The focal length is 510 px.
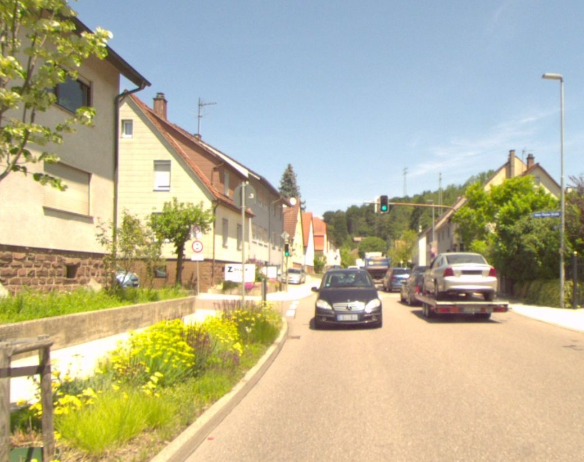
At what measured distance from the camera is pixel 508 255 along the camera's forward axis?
21.4m

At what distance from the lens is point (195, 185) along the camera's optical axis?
1086 inches

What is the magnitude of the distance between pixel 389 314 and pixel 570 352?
878 centimetres

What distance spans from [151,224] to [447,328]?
1527 cm

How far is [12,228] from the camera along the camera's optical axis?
1261 centimetres

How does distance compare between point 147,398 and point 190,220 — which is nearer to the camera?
point 147,398

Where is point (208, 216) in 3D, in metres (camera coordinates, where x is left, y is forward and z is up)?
(3.71, 24.65, 0.56)

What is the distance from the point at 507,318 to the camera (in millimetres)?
12659

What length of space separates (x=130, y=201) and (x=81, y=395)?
23.8 meters

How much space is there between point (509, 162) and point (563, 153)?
34.6 meters

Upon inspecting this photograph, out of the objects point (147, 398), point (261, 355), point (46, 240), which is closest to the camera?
point (147, 398)

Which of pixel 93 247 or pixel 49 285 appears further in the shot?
pixel 93 247

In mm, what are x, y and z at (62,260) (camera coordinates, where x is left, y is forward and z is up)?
(5991, 14467, -863)

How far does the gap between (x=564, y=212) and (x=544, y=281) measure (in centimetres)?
311

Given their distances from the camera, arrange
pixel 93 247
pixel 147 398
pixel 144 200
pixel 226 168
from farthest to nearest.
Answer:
pixel 226 168 > pixel 144 200 > pixel 93 247 > pixel 147 398

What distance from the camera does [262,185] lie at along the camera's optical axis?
133ft

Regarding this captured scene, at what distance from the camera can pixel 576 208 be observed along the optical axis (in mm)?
19883

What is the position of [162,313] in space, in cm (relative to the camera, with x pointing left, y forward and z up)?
(334, 1393, -222)

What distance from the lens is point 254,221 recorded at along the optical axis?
3764cm

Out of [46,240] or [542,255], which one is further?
[542,255]

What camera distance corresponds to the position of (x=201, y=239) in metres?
24.5

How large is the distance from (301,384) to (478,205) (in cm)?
2608

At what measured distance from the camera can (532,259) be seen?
19.2m
